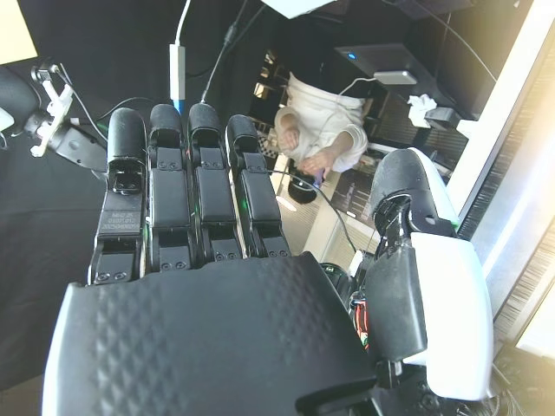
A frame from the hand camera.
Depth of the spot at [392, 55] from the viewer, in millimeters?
The spot at [392, 55] sits about 822 millimeters away.
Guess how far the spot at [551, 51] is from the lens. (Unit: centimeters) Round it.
Maybe 38 centimeters.
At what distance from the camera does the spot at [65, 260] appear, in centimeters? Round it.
About 66 centimeters.
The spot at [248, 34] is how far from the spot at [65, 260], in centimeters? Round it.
Around 79 centimeters, point to point.
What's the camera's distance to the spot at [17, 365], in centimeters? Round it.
That's 67 centimeters.
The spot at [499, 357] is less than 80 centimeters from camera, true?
yes
